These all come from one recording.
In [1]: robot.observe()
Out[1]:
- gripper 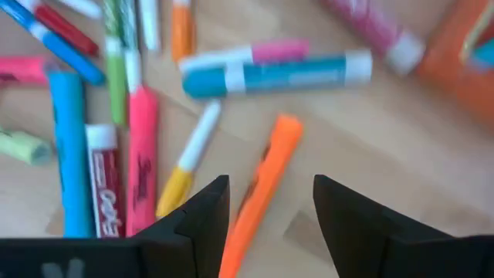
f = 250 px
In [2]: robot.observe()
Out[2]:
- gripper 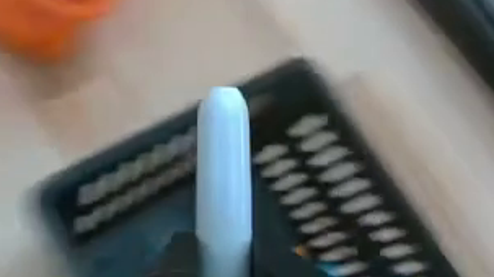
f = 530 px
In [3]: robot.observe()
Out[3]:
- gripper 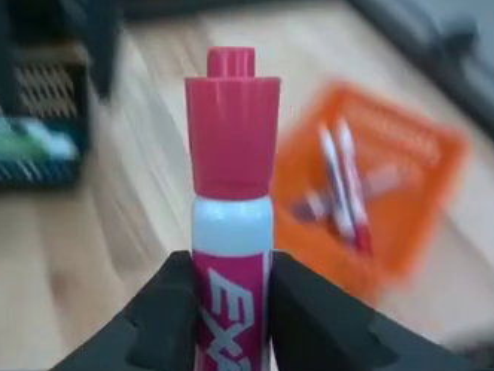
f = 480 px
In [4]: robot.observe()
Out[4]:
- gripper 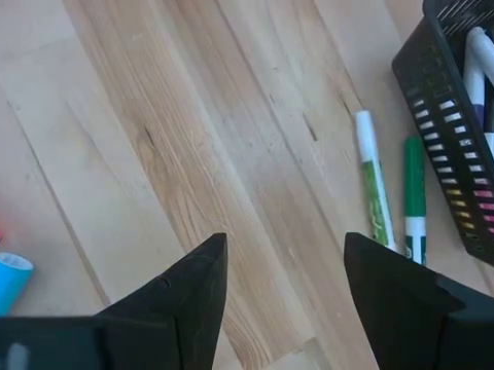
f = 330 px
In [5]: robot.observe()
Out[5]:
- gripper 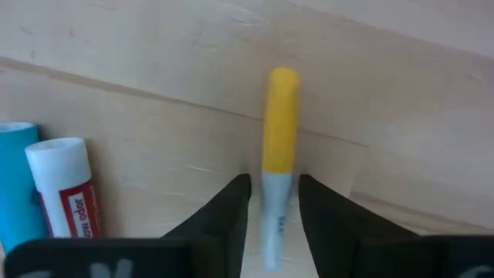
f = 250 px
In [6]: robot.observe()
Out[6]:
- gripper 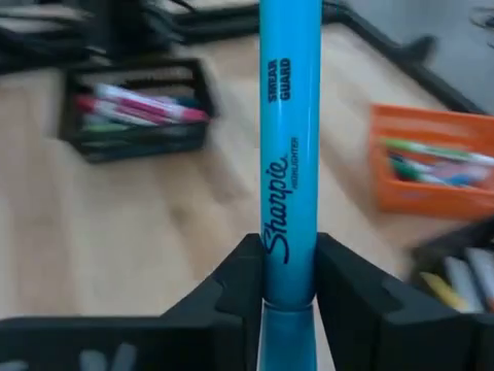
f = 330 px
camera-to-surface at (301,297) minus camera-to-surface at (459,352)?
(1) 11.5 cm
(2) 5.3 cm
(2)
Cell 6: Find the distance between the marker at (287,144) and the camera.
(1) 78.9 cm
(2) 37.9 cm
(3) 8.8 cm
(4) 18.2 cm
(3)
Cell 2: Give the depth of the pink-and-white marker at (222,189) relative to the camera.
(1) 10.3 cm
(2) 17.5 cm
(1)
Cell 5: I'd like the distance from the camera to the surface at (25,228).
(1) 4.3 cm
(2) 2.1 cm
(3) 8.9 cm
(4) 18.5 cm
(3)
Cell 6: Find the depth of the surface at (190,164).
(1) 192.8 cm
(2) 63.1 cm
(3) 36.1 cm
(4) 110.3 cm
(3)
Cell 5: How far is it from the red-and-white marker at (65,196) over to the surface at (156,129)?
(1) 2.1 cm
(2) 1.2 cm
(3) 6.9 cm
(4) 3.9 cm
(4)
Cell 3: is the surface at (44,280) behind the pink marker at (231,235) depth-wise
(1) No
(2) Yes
(2)
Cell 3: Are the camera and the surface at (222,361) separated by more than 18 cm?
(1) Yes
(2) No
(2)
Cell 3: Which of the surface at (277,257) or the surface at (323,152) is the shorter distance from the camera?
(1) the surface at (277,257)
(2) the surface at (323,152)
(1)
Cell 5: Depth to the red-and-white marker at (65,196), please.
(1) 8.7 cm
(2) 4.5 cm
(1)
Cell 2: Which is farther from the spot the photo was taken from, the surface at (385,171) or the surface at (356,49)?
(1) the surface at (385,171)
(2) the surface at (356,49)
(2)
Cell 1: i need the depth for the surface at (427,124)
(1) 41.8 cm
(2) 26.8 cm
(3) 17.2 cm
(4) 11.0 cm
(3)
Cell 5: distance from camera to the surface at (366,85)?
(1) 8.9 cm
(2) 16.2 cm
(1)
